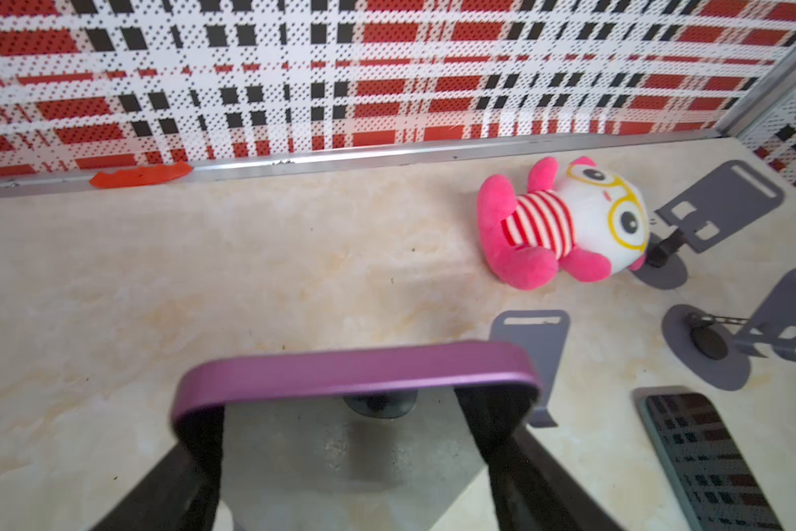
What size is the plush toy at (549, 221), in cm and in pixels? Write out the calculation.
True size ≈ 17.1 cm
Opposite edges: (479, 230), (645, 210)
Apparent size = √((645 - 479)² + (230 - 210)²) = 167 px
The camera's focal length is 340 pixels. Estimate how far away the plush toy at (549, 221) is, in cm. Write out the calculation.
Depth = focal length × true size / apparent size = 340 × 17.1 / 167 = 34.8 cm
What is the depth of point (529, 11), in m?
0.425
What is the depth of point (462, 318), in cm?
35.3
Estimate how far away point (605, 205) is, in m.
0.352
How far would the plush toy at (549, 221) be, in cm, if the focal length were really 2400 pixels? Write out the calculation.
Depth = focal length × true size / apparent size = 2400 × 17.1 / 167 = 245.7 cm
